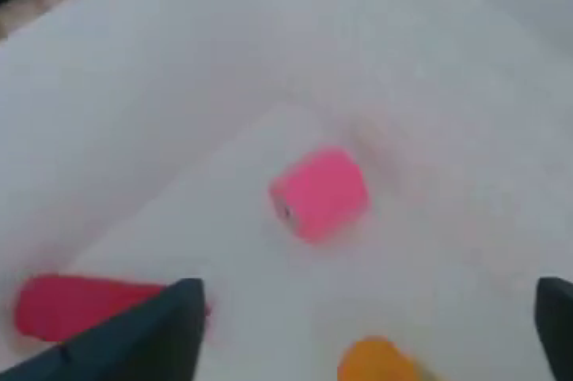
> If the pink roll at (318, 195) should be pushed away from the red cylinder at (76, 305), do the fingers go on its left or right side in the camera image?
left
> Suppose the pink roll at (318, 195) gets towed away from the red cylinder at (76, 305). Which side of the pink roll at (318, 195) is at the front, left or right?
right
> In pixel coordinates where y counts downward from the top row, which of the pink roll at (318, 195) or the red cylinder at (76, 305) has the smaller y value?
the pink roll
